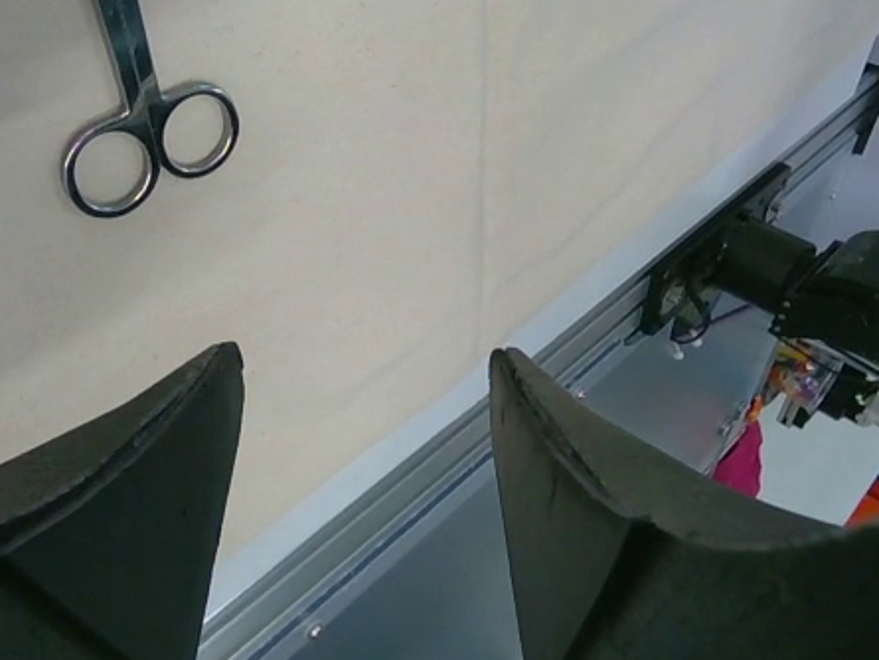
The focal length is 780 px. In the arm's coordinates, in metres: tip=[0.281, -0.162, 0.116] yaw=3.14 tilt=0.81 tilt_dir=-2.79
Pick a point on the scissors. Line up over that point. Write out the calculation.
Scissors: at (147, 109)
Spot straight below the gripper: (117, 173)
Gap right in the image ≈ 0.011 m
Gap up in the image ≈ 0.015 m
Image right, in the arm's axes = (cos(yaw), sin(yaw)) = (cos(3.14), sin(3.14)) = (-1.000, 0.002)
Image up, in the arm's axes = (-sin(yaw), cos(yaw)) = (-0.002, -1.000)
Move = gap right * image right + gap up * image up = 0.011 * (-1.000, 0.002) + 0.015 * (-0.002, -1.000) = (-0.011, -0.015) m
Goal = tip + move = (0.281, -0.162) + (-0.011, -0.015) = (0.270, -0.177) m
Length of the move = sqrt((-0.011)^2 + (-0.015)^2) = 0.019 m
Already lined up (within 0.02 m)? 0.019 < 0.02, so yes
